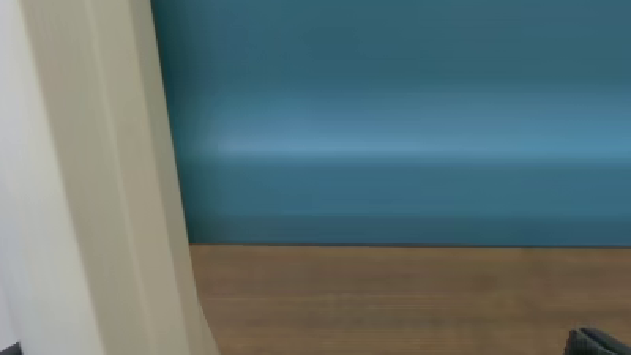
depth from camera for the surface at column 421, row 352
33.7 centimeters
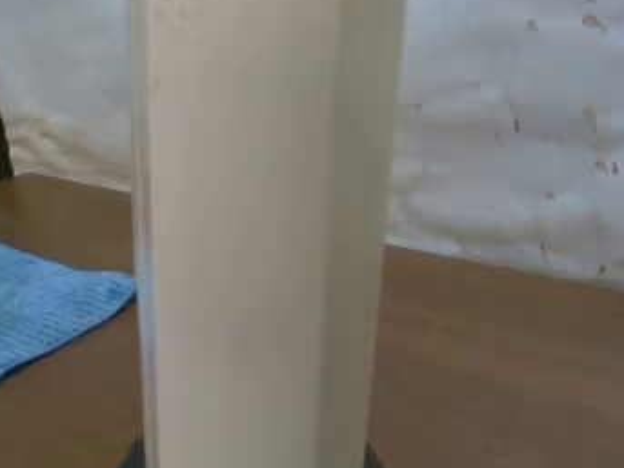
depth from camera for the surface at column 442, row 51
47.6 centimeters
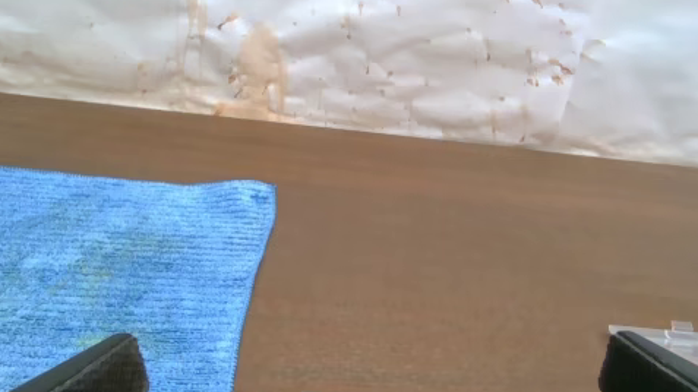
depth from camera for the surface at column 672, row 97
59.4 centimeters
